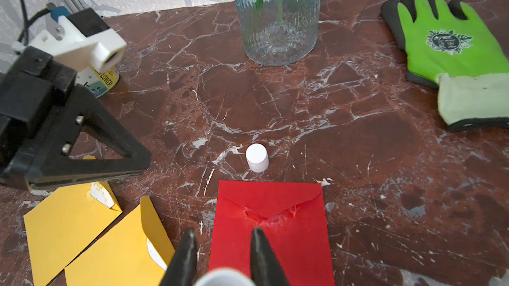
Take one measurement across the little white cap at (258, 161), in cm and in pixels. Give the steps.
True size ≈ 3.0 cm
Opposite edges: (253, 144), (262, 171)
Apparent size = √((262 − 253)² + (171 − 144)²) = 28 px
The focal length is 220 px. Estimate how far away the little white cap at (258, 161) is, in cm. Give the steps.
Distance = focal length × true size / apparent size = 220 × 3.0 / 28 = 23.6 cm
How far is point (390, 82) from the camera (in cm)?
28.4
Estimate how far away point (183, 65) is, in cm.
42.0
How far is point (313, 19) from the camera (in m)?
0.317
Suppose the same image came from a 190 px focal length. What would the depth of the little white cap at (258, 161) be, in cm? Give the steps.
Distance = focal length × true size / apparent size = 190 × 3.0 / 28 = 20.4 cm
